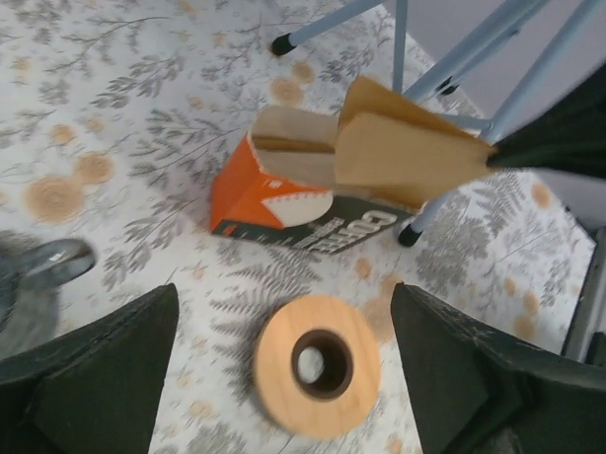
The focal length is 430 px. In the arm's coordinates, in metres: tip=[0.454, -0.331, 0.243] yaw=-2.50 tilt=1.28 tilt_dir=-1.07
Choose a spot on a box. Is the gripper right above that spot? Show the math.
Box: at (266, 202)
Spot straight below the gripper: (169, 359)
Error right in the picture ≈ 0.044 m
Error up in the picture ≈ 0.106 m
Picture right, in the arm's axes = (cos(yaw), sin(yaw)) = (cos(-2.50), sin(-2.50)) = (-0.801, -0.598)
Picture up, in the arm's axes = (-sin(yaw), cos(yaw)) = (0.598, -0.801)
Move = error right × picture right + error up × picture up = 0.044 × (-0.801, -0.598) + 0.106 × (0.598, -0.801) = (0.028, -0.111) m
New position = tip + move = (0.454, -0.331) + (0.028, -0.111) = (0.482, -0.442) m
Distance to move = √(0.028² + (-0.111)²) = 0.114 m
Lined up (within 0.02 m)? 0.114 ≥ 0.02, so no
